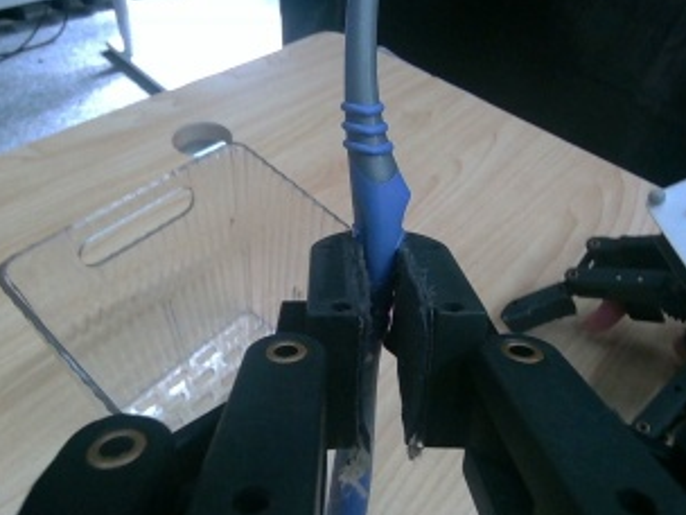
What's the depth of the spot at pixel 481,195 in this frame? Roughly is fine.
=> 40 centimetres
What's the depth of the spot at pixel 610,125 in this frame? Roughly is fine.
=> 119 centimetres
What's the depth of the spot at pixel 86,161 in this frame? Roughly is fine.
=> 38 centimetres
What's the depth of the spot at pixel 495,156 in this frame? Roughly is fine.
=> 44 centimetres
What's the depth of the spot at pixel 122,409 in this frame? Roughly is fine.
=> 25 centimetres
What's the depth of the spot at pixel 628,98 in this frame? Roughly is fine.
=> 114 centimetres
